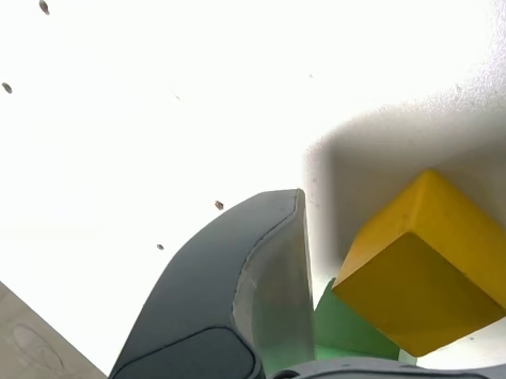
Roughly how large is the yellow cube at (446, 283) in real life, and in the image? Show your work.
Actual span ~ 5.7 cm
Edge pixels: (370, 219), (492, 322)
Span in pixels = sqrt((492 - 370)**2 + (322 - 219)**2) = 160 px
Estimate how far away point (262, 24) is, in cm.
13.9
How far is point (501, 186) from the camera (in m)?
0.140
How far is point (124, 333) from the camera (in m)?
0.313
